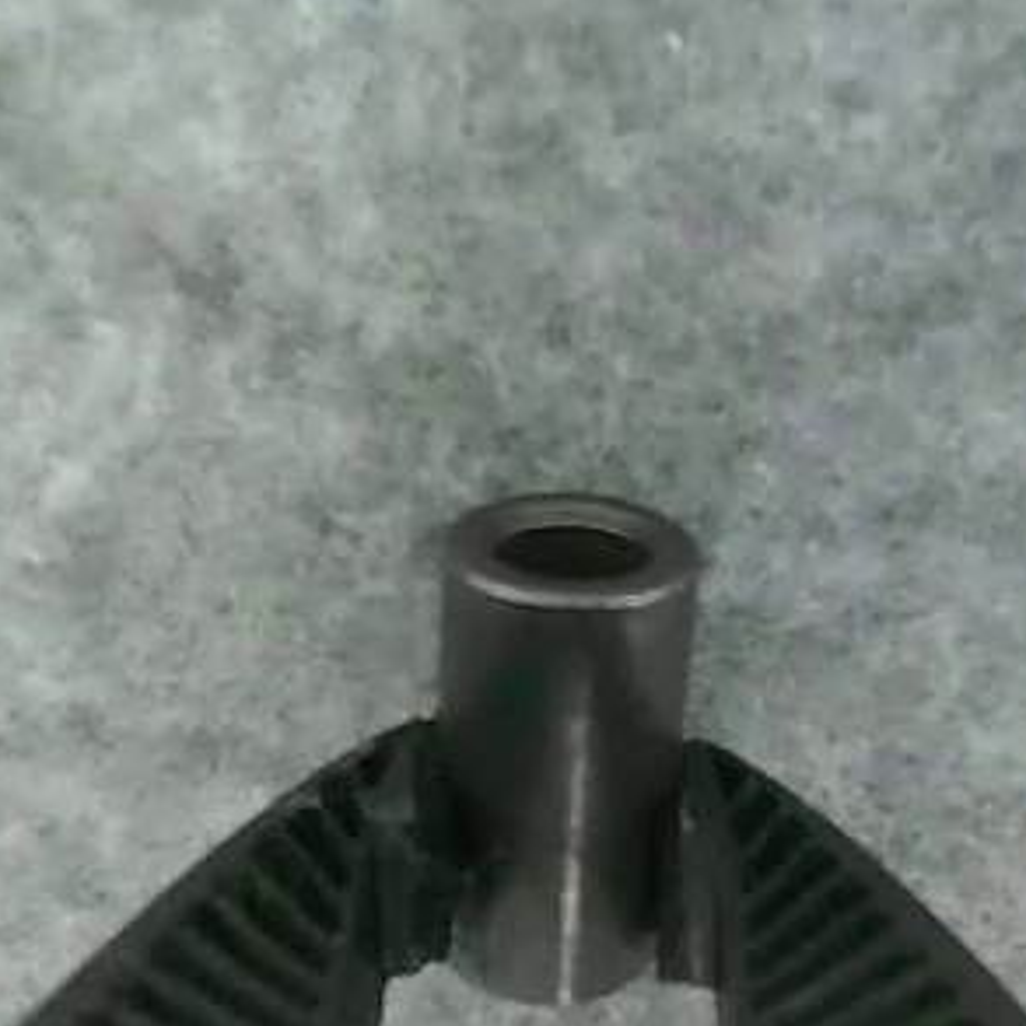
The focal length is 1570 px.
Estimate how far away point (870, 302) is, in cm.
13.1
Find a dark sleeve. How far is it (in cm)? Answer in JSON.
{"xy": [558, 705], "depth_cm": 11.4}
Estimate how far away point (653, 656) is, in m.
0.12
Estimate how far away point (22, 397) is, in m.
0.14
